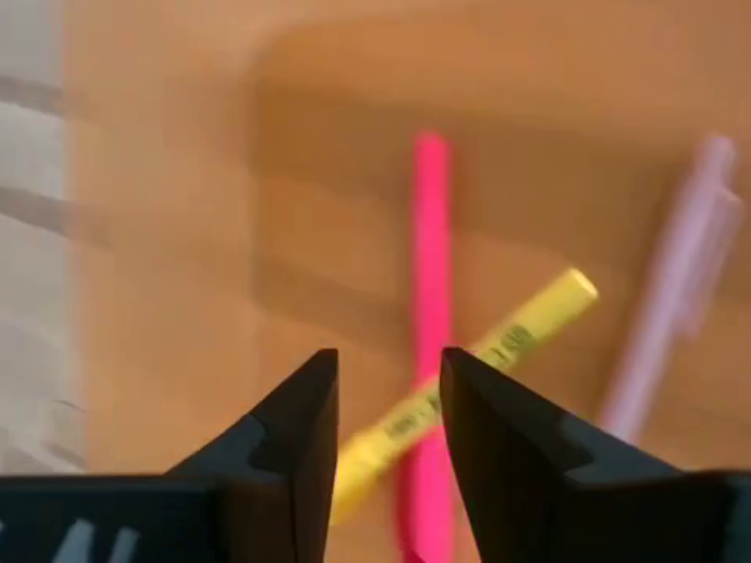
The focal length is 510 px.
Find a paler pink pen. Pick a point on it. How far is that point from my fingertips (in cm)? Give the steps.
Where the fingertips would meet: pixel (395, 368), depth ≈ 10.9 cm
Paler pink pen: pixel (665, 297), depth ≈ 13.4 cm
Ahead = object depth − fingertip depth = 13.4 − 10.9 = 2.5 cm
Right of the fingertips ≈ 7.4 cm
Down from the fingertips ≈ -1.4 cm
Total distance = √(ahead² + right² + down²) = √(2.5² + 7.4² + (-1.4)²) = 7.9 cm
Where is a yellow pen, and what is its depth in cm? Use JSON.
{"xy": [538, 316], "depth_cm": 14.5}
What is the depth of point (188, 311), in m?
0.183
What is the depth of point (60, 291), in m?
0.201
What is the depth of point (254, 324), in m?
0.175
